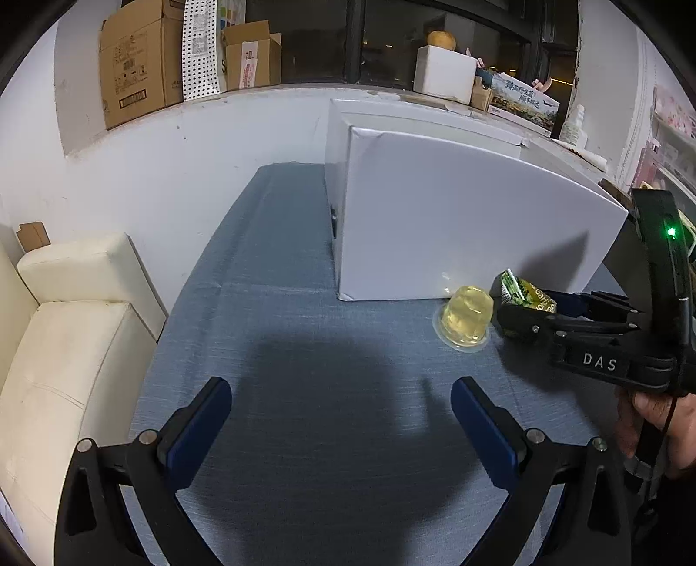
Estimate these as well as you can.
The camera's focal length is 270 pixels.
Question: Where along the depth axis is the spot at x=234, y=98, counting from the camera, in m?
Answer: 0.327 m

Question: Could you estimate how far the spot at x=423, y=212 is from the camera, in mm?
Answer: 136 mm

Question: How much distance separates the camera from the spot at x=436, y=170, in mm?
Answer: 116 mm

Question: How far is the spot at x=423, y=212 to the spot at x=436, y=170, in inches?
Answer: 1.0 in

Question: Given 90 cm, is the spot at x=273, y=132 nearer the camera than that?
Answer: yep

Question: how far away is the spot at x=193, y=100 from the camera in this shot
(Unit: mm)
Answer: 419 mm

